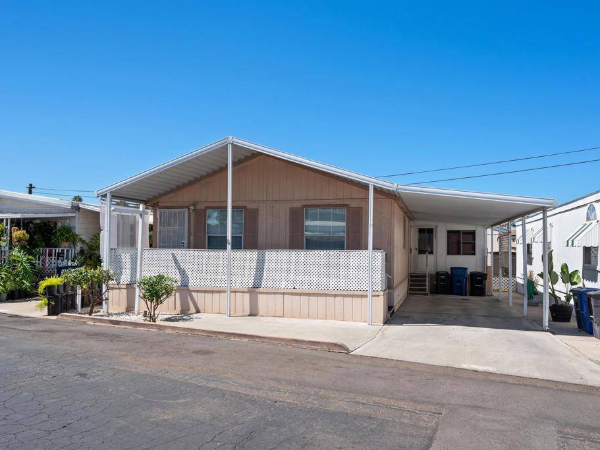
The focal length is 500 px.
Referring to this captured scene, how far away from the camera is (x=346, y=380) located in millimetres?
6727

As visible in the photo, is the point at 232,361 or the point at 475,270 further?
the point at 475,270

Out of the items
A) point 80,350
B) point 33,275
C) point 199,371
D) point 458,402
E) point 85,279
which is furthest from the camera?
point 33,275

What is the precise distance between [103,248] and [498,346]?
32.7 ft

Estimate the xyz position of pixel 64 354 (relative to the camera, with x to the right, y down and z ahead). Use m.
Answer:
(-3.74, 2.07, 7.89)

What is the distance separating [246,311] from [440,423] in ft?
25.2

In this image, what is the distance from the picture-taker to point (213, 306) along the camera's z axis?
1249cm

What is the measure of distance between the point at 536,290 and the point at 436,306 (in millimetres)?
4940

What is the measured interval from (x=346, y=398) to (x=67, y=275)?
8.76 metres

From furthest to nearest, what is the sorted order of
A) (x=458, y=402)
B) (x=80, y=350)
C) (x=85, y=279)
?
(x=85, y=279) → (x=80, y=350) → (x=458, y=402)

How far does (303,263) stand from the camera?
39.0 ft

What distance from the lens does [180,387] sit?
614 centimetres

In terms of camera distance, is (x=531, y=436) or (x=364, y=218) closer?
(x=531, y=436)

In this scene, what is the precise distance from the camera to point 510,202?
10.4 meters

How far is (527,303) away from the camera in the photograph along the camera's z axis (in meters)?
16.9

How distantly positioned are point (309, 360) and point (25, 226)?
14.5 meters

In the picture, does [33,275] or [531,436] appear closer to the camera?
[531,436]

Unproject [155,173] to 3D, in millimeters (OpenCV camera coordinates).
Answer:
(-3733, -1330, 12826)

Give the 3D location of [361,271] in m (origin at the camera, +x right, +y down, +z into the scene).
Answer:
(1.41, 1.08, 11.45)

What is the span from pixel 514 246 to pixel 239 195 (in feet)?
76.5

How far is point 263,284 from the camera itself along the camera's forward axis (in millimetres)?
12187

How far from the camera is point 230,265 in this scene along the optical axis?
12.1 meters

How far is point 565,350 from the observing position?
8956 millimetres
